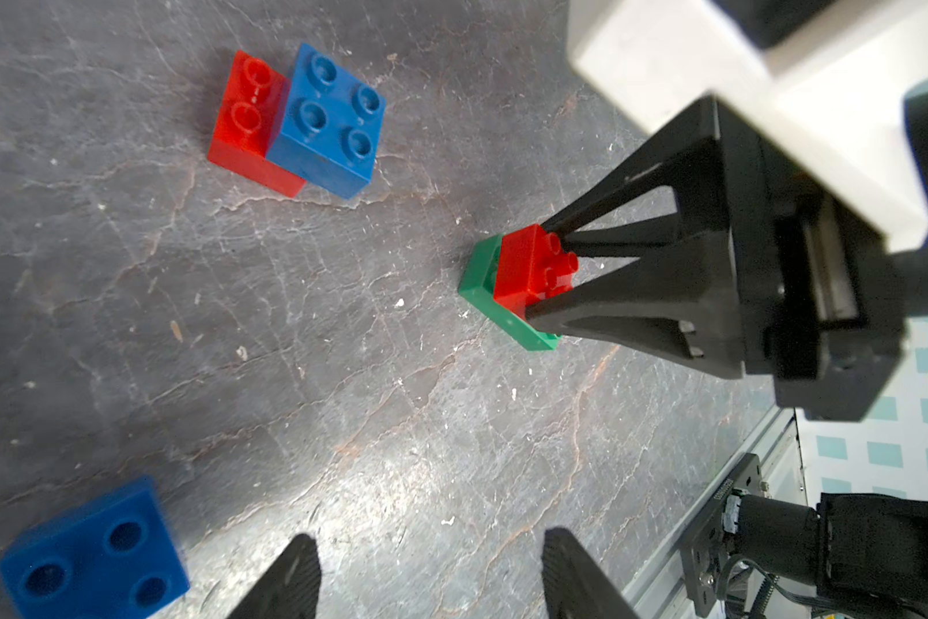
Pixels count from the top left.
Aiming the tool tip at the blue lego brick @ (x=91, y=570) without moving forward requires 9 cm left and 1 cm down.
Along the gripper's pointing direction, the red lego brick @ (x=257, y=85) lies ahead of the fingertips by 9 cm.
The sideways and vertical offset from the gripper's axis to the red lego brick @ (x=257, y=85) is 6 cm left and 10 cm up.
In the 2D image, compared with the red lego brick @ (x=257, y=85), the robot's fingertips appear lower.
